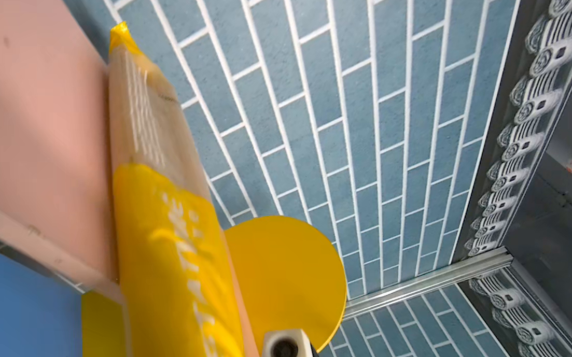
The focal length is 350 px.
Please report the distance between the lens and pixel (267, 267). Measure in meters. Round it. Answer in a sentence.
=> In this image, the depth of pixel (267, 267) is roughly 0.47 m.
Please tell me the depth of pixel (393, 215) as seen from the camera. Measure in meters. Round it. Answer in a sentence.
=> From the look of it, pixel (393, 215) is 0.74 m from the camera.
Which of these two is further from the camera: pixel (303, 355), pixel (475, 9)? Answer in a sentence.
=> Between pixel (303, 355) and pixel (475, 9), the one lying at greater depth is pixel (475, 9).
What is the distance between pixel (303, 355) and pixel (393, 215), measured point to point, in meters? Round it. Answer in a sentence.
=> A straight line from pixel (303, 355) to pixel (393, 215) would be 0.54 m long.
Depth reading at pixel (432, 19), in meters? Round it. Answer in a sentence.
=> From the look of it, pixel (432, 19) is 0.49 m from the camera.
Estimate the camera's range to pixel (101, 62). Measure in meters. Round it. Answer in a sentence.
=> Looking through the camera, pixel (101, 62) is about 0.27 m away.
pixel (205, 6) further than 0.2 m from cam
Reply YES or NO.
=> YES.
How far is pixel (205, 6) located from pixel (101, 62), in meters? Round it. Answer in a sentence.
=> Between pixel (205, 6) and pixel (101, 62), the distance is 0.15 m.
